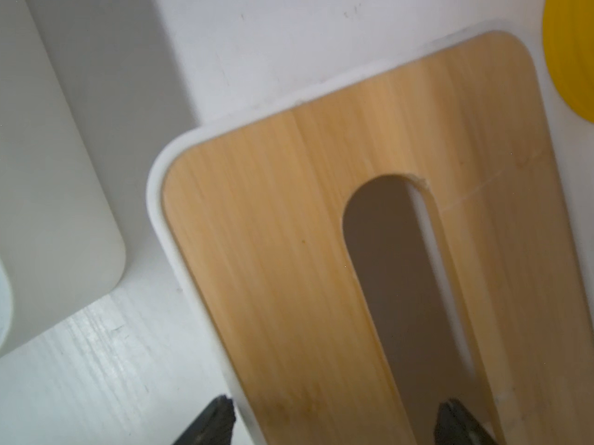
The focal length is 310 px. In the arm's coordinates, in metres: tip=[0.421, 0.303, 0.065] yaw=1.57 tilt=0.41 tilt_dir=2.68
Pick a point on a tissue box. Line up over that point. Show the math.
Tissue box: pixel (291, 250)
Spot straight below the gripper: (331, 416)
Error right in the image ≈ -0.012 m
Error up in the image ≈ 0.048 m
Image right, in the arm's axes = (cos(yaw), sin(yaw)) = (cos(1.57), sin(1.57)) = (0.001, 1.000)
Image up, in the arm's axes = (-sin(yaw), cos(yaw)) = (-1.000, 0.001)
Move = error right · image right + error up · image up = -0.012 · (0.001, 1.000) + 0.048 · (-1.000, 0.001) = (-0.048, -0.012) m
New position = tip + move = (0.421, 0.303) + (-0.048, -0.012) = (0.373, 0.291) m
Distance to move = √((-0.048)² + (-0.012)²) = 0.049 m
Lined up already (within 0.02 m)? 0.049 ≥ 0.02, so no
